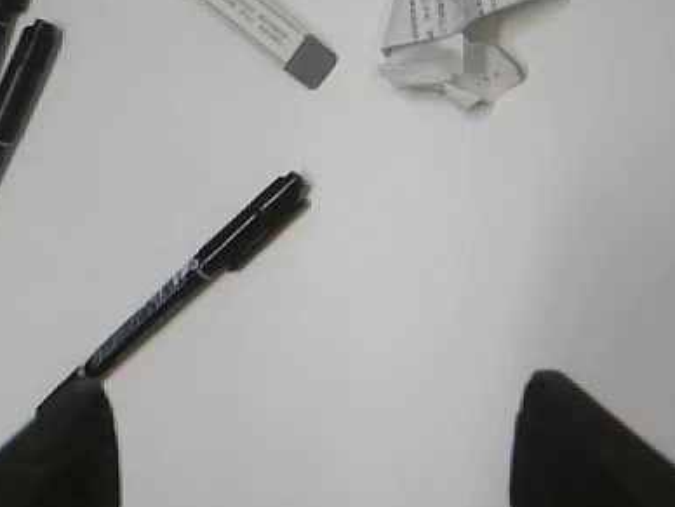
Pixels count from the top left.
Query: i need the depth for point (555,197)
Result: 28.3 centimeters.
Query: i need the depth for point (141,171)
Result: 32.4 centimeters.
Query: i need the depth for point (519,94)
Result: 28.6 centimeters.
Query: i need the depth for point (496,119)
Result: 28.8 centimeters.
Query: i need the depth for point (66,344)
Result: 33.4 centimeters.
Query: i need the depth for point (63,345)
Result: 33.5 centimeters.
